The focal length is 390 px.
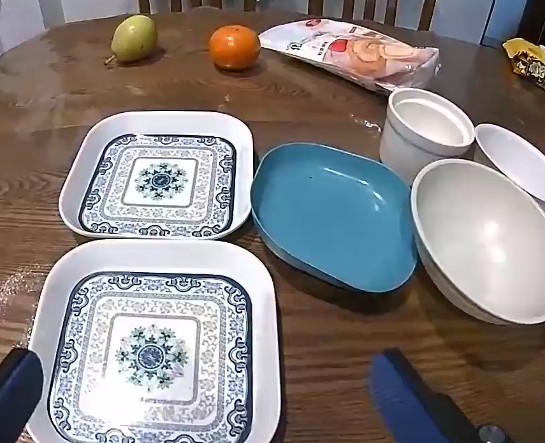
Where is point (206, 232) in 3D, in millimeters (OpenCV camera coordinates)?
(-48, 8, 286)

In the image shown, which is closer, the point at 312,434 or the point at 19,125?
the point at 312,434

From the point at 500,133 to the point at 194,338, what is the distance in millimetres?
357

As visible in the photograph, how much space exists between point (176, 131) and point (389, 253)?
219mm

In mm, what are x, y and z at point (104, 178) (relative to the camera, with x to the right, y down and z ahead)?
(-142, -38, 311)

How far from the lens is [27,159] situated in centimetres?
32.2

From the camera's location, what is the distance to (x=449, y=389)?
0.745 feet

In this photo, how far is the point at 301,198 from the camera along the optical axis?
1.023 ft

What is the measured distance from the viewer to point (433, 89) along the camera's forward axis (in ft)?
1.602

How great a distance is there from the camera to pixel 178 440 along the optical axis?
7.43 inches

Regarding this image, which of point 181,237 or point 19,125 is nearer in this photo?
point 181,237

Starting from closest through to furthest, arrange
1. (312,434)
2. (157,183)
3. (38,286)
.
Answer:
1. (312,434)
2. (38,286)
3. (157,183)

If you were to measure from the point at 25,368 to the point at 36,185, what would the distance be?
271 mm

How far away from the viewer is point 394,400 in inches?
3.72

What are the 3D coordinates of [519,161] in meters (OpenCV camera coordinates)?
(0.270, -0.066, 0.358)

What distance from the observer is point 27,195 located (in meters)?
0.293

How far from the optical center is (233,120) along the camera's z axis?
34.7 centimetres

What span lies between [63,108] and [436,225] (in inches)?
15.48

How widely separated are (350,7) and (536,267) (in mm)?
1013

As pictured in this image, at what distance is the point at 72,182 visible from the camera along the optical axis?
11.33 inches

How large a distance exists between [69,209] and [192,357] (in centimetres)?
15.2

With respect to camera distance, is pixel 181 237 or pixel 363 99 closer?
pixel 181 237

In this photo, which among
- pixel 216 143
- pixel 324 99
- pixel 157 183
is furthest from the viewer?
pixel 324 99
